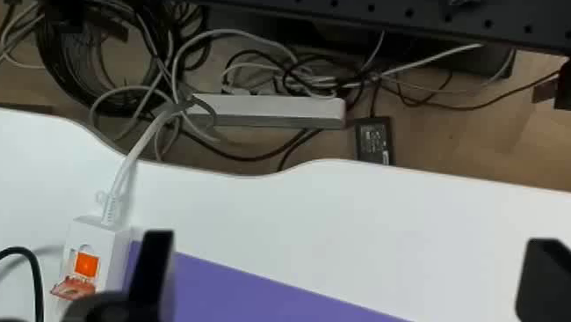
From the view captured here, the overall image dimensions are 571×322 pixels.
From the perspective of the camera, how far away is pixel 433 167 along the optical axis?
1.445 meters

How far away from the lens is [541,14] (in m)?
0.538

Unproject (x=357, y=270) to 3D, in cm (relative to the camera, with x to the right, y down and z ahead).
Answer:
(6.4, 9.9, 58.3)

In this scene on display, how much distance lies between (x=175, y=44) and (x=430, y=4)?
1.003 m

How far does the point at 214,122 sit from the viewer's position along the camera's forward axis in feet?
4.708

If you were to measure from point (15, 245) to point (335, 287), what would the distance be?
1.066 feet

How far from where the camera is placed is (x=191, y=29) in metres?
1.472

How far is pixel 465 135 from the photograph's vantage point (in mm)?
1431

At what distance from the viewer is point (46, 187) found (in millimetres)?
626

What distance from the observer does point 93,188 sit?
0.618m

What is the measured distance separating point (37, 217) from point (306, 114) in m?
0.793

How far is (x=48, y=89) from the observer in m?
1.637

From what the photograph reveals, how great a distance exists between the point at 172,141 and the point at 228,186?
91.9 cm

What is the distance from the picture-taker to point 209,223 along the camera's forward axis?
1.977ft

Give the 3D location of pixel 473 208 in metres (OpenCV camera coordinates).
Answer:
(0.160, 0.042, 0.566)

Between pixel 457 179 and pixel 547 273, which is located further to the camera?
pixel 457 179

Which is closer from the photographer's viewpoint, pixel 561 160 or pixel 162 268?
pixel 162 268

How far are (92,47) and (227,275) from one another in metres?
1.122

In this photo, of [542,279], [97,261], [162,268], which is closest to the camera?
[162,268]

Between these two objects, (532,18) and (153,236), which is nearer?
(153,236)

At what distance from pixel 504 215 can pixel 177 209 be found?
0.292 meters

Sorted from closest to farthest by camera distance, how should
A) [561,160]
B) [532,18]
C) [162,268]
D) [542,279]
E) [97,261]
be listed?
[162,268]
[542,279]
[532,18]
[97,261]
[561,160]

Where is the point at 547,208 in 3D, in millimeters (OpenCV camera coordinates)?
(217, 40, 558)
